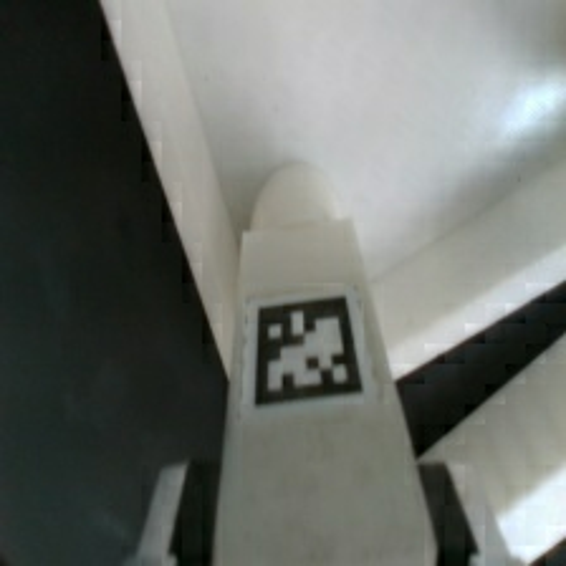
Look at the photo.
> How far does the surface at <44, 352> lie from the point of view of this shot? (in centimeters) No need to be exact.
15 cm
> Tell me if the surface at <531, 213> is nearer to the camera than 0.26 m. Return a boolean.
true
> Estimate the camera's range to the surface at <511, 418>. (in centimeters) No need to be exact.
16 cm
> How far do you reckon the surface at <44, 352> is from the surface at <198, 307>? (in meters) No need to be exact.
0.06 m
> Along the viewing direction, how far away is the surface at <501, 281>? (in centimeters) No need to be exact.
14 cm
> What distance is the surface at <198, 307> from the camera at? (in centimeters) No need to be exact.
15 cm
